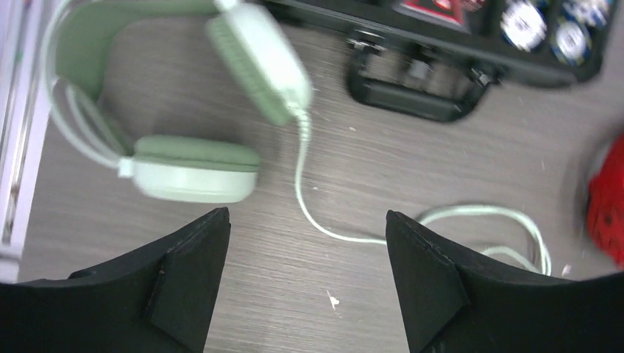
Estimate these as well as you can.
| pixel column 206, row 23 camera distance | 12.2 inches |
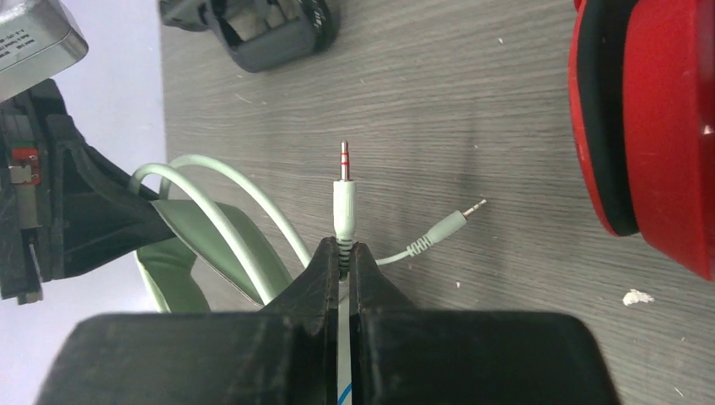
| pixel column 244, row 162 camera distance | 15.0 inches |
